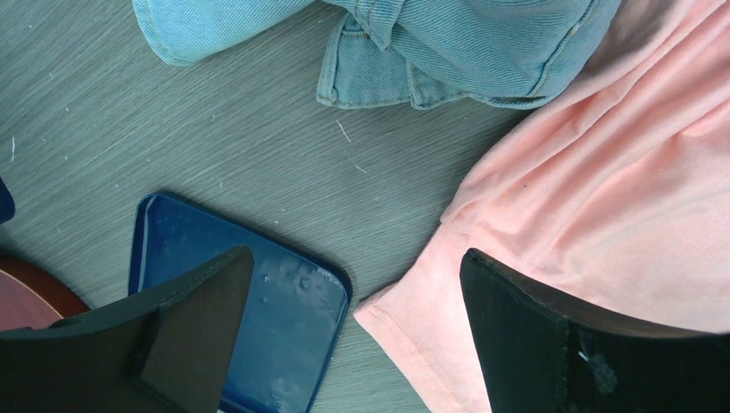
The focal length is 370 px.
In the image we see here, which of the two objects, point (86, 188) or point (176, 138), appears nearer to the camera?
point (176, 138)

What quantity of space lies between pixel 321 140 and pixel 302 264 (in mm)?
93

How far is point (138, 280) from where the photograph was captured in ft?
1.077

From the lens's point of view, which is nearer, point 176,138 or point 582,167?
point 582,167

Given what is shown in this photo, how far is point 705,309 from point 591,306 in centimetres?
18.7

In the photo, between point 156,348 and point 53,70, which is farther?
point 53,70

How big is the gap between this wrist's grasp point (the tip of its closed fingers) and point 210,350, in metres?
0.062

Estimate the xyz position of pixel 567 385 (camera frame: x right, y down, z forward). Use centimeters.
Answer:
(4.1, 3.5, 7.4)

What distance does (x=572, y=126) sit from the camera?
0.607ft

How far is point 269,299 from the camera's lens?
29.6 centimetres

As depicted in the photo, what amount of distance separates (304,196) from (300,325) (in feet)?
0.348

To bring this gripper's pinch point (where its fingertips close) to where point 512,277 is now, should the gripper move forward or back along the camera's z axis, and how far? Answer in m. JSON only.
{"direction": "back", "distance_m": 0.041}

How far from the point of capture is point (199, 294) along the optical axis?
0.336 ft

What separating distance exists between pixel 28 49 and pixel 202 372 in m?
0.334

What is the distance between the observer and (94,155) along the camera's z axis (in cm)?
30.6

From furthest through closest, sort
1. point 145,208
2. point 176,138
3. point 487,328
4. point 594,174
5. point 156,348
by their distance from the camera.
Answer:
point 145,208
point 176,138
point 594,174
point 487,328
point 156,348

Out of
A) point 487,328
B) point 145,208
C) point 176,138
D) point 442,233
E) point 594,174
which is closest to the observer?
point 487,328

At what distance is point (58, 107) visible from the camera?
0.986 feet

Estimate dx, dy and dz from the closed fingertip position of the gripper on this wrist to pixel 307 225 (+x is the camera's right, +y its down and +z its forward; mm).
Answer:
(-35, -7, 120)

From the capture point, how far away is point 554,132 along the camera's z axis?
0.629 ft

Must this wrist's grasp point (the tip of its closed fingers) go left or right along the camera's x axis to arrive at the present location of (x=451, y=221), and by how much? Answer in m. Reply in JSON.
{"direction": "right", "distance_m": 0.057}

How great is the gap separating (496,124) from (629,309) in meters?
0.137

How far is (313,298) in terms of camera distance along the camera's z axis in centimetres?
28.4

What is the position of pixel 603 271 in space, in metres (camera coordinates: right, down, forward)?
(0.143, 0.036, 0.218)

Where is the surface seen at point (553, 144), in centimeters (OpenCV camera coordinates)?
(9.9, -3.4, 19.0)

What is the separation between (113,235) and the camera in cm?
32.8

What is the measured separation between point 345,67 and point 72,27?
22.8 centimetres
